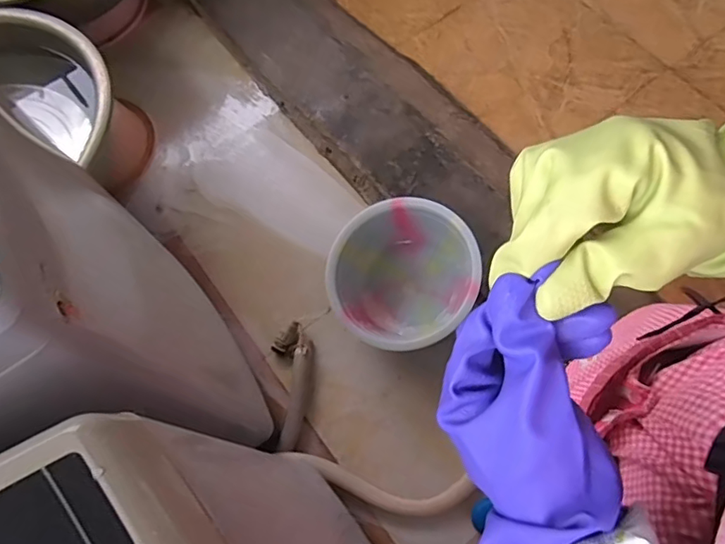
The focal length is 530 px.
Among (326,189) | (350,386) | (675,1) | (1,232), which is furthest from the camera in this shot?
(675,1)

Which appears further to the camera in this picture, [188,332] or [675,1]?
[675,1]

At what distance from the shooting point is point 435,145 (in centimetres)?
140.1

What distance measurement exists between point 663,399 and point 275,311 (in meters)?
1.036

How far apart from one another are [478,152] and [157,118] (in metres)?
0.930

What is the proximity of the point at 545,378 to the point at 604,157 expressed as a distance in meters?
0.100

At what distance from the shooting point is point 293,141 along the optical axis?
149.1 cm

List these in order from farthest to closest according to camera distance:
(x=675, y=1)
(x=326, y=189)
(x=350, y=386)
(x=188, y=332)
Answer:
(x=675, y=1), (x=326, y=189), (x=350, y=386), (x=188, y=332)

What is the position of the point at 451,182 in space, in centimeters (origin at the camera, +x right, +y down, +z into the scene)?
(23.1, -23.1, 135.0)

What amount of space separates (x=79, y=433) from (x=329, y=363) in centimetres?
84.5

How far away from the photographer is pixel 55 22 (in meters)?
1.298

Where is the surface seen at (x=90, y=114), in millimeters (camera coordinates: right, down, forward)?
(-693, -404, 1421)

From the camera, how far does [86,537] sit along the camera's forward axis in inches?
14.42

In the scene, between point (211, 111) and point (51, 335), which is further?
point (211, 111)

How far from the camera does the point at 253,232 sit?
142.3cm

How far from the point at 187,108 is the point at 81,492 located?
4.606 ft

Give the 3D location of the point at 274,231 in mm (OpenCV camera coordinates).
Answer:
(-228, -106, 1417)

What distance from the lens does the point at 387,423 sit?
118.1cm

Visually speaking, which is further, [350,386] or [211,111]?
[211,111]

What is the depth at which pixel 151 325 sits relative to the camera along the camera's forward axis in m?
0.919

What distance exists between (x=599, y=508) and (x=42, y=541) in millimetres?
346

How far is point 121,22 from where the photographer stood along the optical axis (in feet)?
5.668

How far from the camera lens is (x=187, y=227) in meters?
1.442
